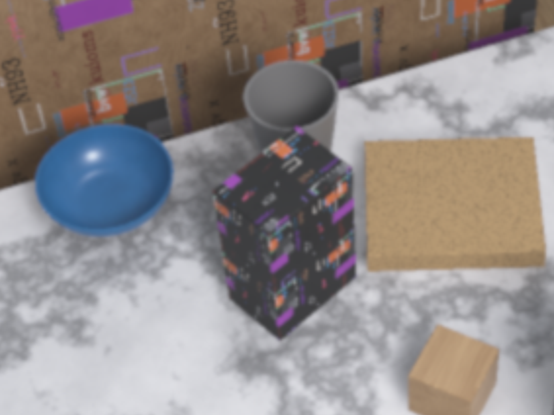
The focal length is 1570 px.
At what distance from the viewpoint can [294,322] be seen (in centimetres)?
135.4

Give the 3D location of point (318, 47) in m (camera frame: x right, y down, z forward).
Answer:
(0.043, -0.167, 1.636)

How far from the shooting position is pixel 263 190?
1261 mm

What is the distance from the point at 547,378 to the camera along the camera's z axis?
1316mm

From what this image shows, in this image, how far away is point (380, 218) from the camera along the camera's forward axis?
4.593ft

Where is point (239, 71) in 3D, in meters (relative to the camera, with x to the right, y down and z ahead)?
(-0.038, -0.140, 1.624)

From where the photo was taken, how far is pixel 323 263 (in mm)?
1331

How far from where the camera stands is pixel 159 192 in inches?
57.04

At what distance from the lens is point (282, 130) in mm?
1361

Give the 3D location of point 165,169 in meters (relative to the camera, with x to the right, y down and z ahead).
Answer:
(-0.102, -0.035, 1.452)

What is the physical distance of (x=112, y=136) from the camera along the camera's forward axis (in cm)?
147.7

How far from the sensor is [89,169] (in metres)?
1.479
